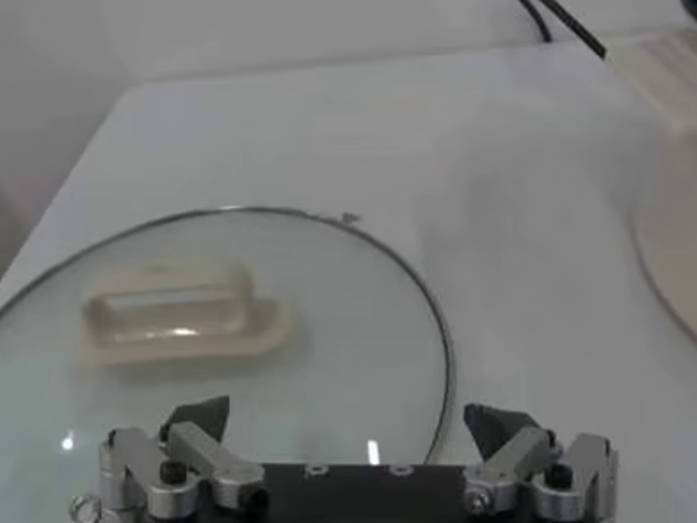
How far is the spot at pixel (x=688, y=159) away from the spot at pixel (x=480, y=372) in inches? Reply in plain English. Just about 5.8 in.
If I'm looking through this camera, how far away is the spot at pixel (x=292, y=225) in inches? Reply in plain English. Close to 16.0 in.
How far does the spot at pixel (x=480, y=372) lie from the point of view of this shot in inches? Reply in plain English. Depth: 12.1 in.
Work out how far the spot at pixel (x=297, y=450) is from the camera's viewpoint. (in inches) Reply in plain English. It's 10.9 in away.
Looking at this photo, what's the depth of the spot at pixel (x=399, y=390) in inches? Reply in plain English. The camera is 11.9 in from the spot at pixel (x=399, y=390).
Compute the depth of the spot at pixel (x=144, y=159) in camera coordinates. (in inches) Reply in plain English. The spot at pixel (x=144, y=159) sits about 19.8 in away.
